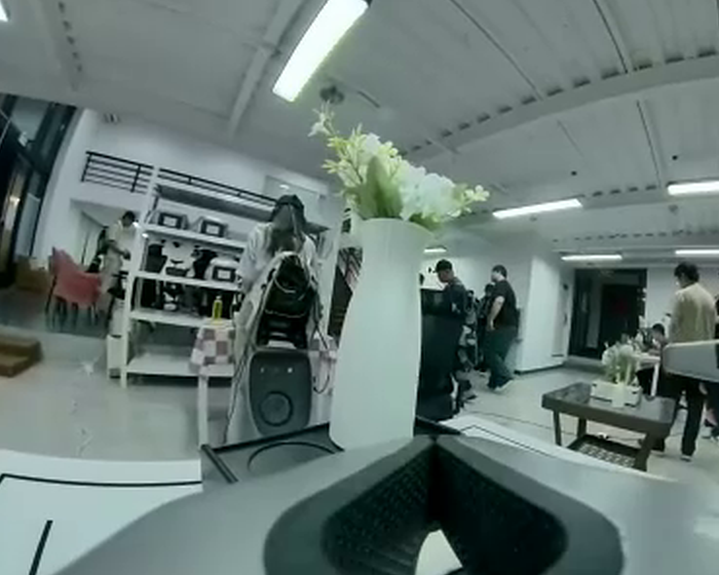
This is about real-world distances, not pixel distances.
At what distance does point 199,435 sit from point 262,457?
179.4 cm

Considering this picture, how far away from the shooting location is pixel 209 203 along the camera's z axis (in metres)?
3.037

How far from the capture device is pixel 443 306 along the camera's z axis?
1.896 meters

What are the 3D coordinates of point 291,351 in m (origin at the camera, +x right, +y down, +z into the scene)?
(-0.330, 0.302, 1.410)

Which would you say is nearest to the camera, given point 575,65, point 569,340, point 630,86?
point 630,86

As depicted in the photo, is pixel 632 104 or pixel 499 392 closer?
pixel 632 104

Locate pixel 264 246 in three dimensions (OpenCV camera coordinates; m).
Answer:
(-0.469, -0.199, 1.459)

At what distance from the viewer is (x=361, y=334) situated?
281mm

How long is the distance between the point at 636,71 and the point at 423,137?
2159mm

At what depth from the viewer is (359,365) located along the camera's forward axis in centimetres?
27.6

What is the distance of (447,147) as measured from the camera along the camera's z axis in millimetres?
2796

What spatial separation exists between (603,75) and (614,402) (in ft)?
7.495

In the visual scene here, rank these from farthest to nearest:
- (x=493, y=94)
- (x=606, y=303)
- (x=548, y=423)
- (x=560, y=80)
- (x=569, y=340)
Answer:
(x=569, y=340)
(x=606, y=303)
(x=548, y=423)
(x=493, y=94)
(x=560, y=80)

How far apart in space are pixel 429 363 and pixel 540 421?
172.6 centimetres

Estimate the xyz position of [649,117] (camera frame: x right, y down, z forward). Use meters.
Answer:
(2.358, -1.534, 1.517)

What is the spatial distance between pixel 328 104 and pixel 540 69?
1974 millimetres

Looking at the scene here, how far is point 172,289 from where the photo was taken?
10.667 ft

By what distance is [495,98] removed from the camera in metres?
2.093

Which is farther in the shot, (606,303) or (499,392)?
(606,303)

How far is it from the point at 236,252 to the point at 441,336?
240.8 centimetres

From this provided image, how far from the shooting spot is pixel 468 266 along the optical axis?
17.032 ft

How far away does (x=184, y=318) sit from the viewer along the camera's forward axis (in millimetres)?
2717
